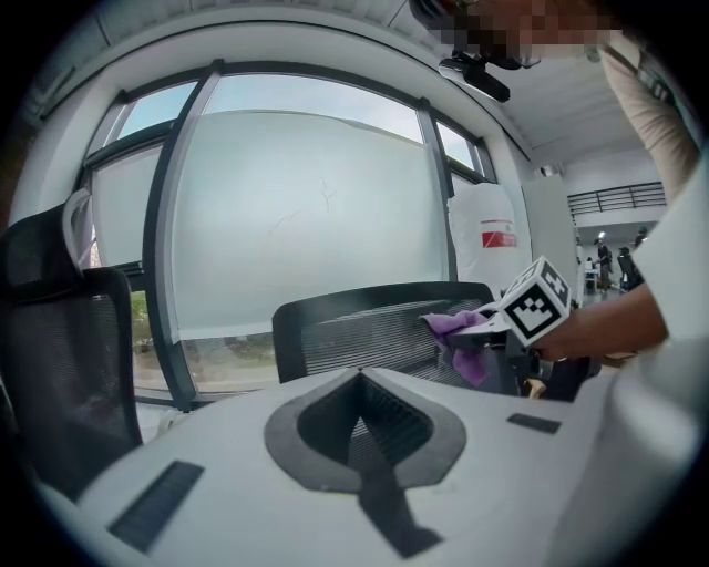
Question: Tell me which of the surface at x=435, y=254 and the surface at x=253, y=189 is more distant from the lens.
Answer: The surface at x=435, y=254.

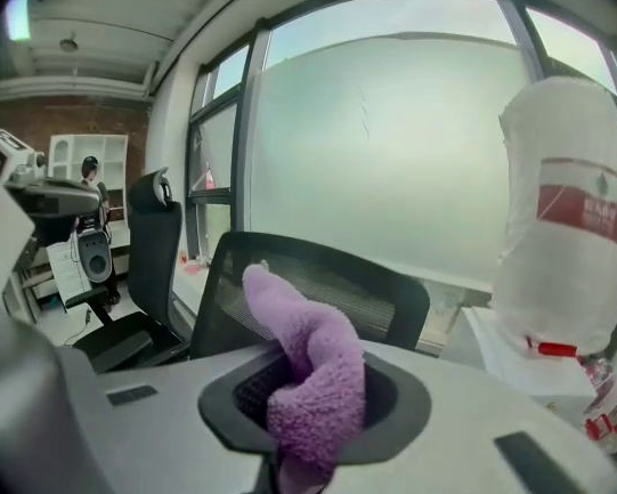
Question: Tell me which of the surface at x=341, y=306 and the surface at x=185, y=231 is more distant from the lens.
Answer: The surface at x=185, y=231.

